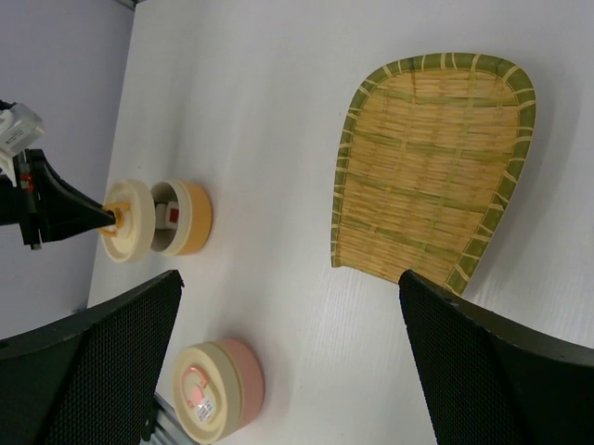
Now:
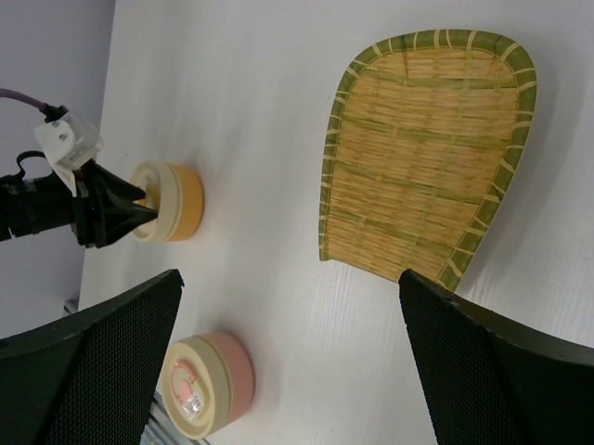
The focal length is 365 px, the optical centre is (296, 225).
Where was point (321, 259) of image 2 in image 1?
[333, 265]
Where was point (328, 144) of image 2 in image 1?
[340, 156]
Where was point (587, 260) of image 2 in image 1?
[585, 264]
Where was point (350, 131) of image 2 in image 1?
[361, 145]
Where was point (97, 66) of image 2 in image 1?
[113, 83]
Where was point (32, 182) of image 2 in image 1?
moved
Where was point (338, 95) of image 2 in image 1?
[350, 111]
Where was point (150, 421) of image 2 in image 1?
[157, 429]
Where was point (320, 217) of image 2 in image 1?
[332, 225]
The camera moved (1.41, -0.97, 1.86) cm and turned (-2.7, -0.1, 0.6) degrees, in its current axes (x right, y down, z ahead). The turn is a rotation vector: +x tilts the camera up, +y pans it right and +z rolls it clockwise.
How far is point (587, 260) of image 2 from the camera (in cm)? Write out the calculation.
In image 1: (585, 264)
Lens distortion: small
Without the rotation = (585, 264) rotated by (2.7, 0.1, -0.6) degrees = (585, 244)
Disparity in y = 244 - 260 = -16 px
Pixels from centre = 244 - 225 = 19 px
Depth = (focal length · move down - pixels from centre · move ahead) / disparity = (365 · (-0.97) - 19 · 1.86) / (-16) = (-354.05 - 35.34) / (-16) = -389.39 / (-16) = 24.3 cm
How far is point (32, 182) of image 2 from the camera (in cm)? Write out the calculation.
In image 1: it moved, so can't triangulate
Depth by eye ≈ 37.0 cm
